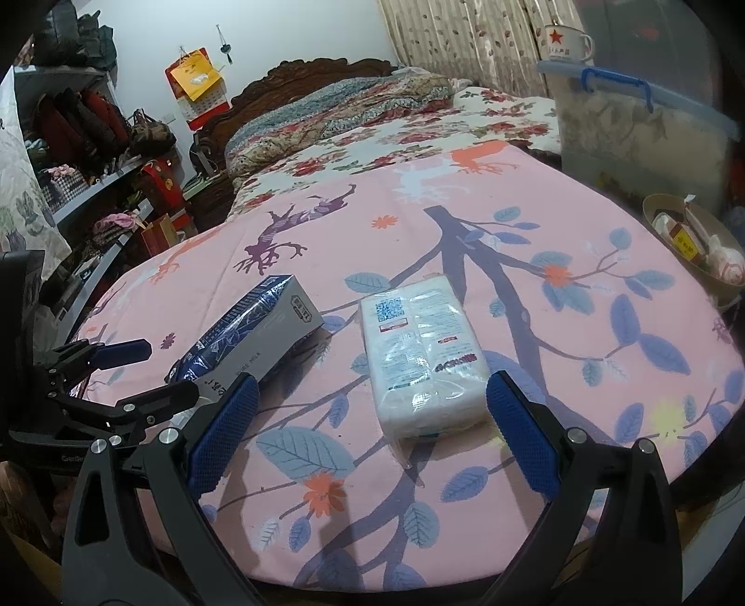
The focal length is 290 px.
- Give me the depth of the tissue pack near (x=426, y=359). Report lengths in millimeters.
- 144 mm
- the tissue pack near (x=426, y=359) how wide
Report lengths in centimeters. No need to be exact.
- 6 cm
